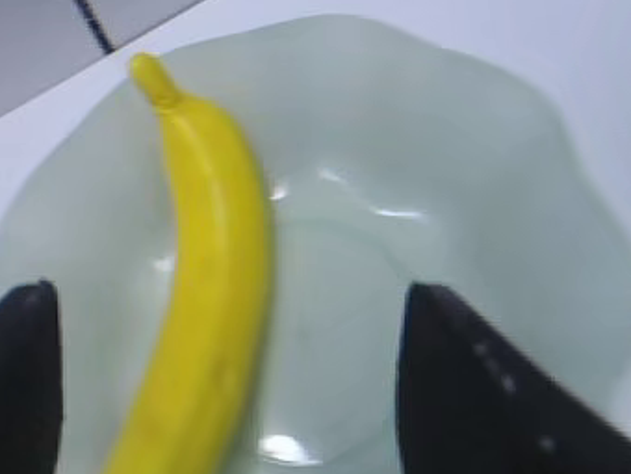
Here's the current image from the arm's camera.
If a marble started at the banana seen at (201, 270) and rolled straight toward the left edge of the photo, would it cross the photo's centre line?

No

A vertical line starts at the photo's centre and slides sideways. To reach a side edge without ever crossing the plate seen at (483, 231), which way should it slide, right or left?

Left

